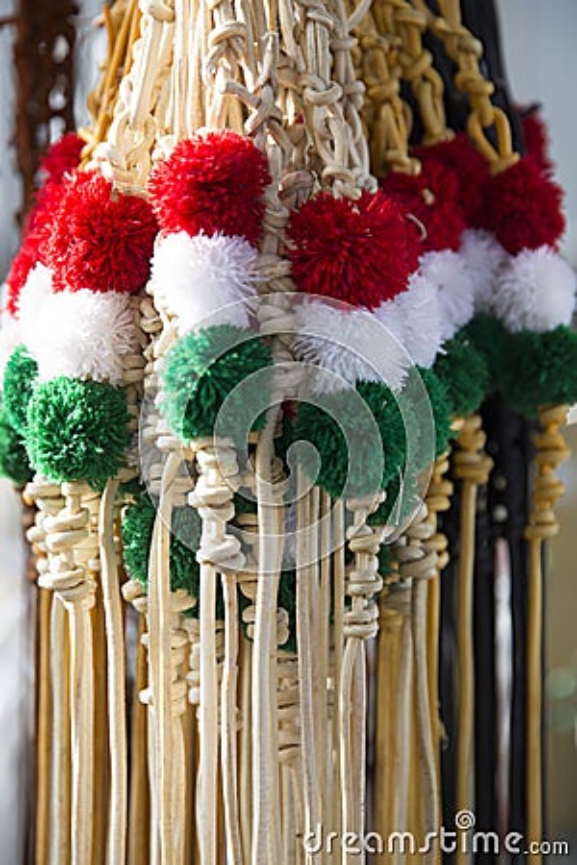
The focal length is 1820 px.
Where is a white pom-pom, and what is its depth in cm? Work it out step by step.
Location: (347, 346)
Edges: (297, 323), (404, 373)
Size in the image = sqrt((404 - 297)^2 + (373 - 323)^2) = 118 px
Real size: about 4.5 cm
Depth = focal length * real size / size in the image = 1820 * 4.5 / 118 = 69.4 cm
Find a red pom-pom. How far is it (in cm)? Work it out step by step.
Location: (352, 248)
Edges: (289, 239), (418, 254)
Size in the image = sqrt((418 - 289)^2 + (254 - 239)^2) = 130 px
Real size: about 5.0 cm
Depth = focal length * real size / size in the image = 1820 * 5.0 / 130 = 70.0 cm
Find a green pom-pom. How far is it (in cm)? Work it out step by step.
Location: (216, 381)
Edges: (181, 437), (252, 337)
Size in the image = sqrt((252 - 181)^2 + (437 - 337)^2) = 123 px
Real size: about 4.6 cm
Depth = focal length * real size / size in the image = 1820 * 4.6 / 123 = 68.1 cm
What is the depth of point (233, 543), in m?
0.69
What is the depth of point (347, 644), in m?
0.71
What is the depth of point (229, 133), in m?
0.70
